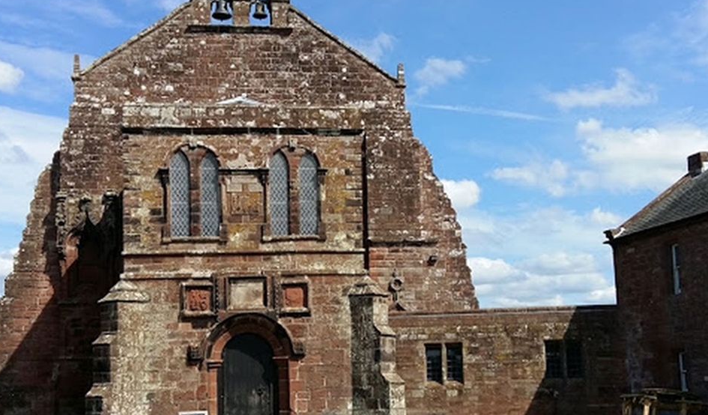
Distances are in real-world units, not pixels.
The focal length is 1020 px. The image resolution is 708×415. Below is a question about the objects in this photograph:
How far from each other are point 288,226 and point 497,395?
826cm

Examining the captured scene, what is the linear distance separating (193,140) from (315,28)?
10.1 metres

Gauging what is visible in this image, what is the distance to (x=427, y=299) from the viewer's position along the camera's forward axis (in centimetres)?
3431

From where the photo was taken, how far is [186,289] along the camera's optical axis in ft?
88.7

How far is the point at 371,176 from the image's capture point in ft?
114

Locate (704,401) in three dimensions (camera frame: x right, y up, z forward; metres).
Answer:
(9.24, -5.12, 27.05)

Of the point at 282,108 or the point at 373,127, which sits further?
the point at 373,127

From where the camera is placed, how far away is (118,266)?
33.1 m

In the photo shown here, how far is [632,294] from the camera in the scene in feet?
101

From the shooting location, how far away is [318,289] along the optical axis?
27476 millimetres

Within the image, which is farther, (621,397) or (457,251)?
(457,251)

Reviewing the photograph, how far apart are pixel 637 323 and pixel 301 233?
34.6ft

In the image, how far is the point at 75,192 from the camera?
34.4 m

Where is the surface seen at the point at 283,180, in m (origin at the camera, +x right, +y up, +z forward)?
(-1.95, 0.74, 28.13)

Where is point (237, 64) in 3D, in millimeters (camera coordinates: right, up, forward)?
(-4106, 5039, 35575)

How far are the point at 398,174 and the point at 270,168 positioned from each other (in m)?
7.77

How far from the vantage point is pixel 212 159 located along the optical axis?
27872 millimetres

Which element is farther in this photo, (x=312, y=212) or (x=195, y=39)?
(x=195, y=39)

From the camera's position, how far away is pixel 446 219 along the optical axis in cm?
3557

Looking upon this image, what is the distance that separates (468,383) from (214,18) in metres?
15.8

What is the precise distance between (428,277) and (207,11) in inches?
480
